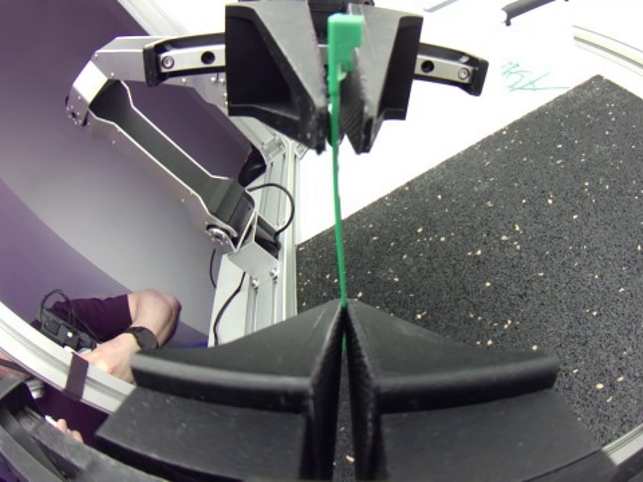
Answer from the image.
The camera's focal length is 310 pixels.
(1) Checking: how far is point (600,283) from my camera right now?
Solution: Maybe 180mm.
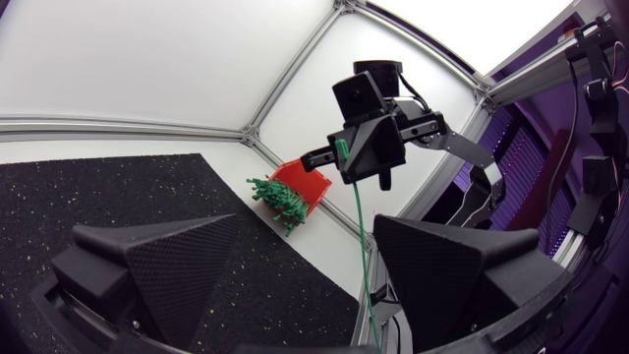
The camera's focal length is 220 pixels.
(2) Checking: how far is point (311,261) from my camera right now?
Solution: Maybe 517mm.
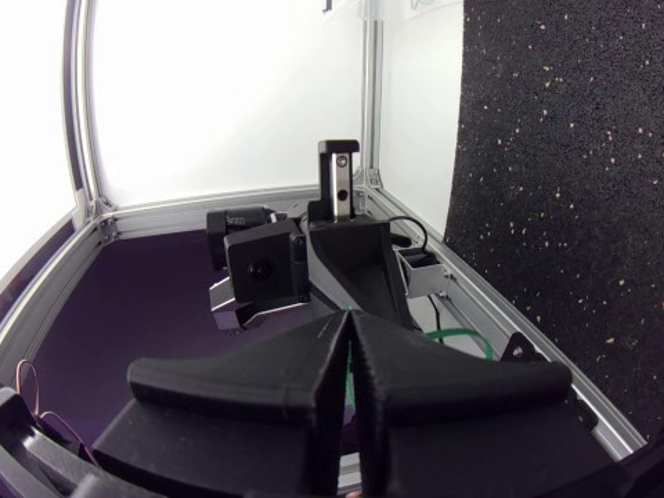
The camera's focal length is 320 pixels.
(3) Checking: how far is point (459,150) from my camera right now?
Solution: Maybe 425mm.
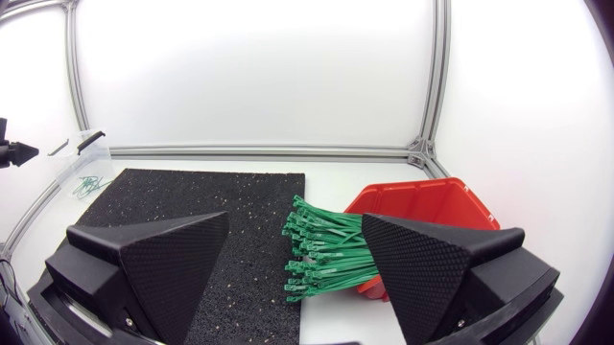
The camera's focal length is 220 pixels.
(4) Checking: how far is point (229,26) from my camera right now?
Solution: Maybe 479mm.
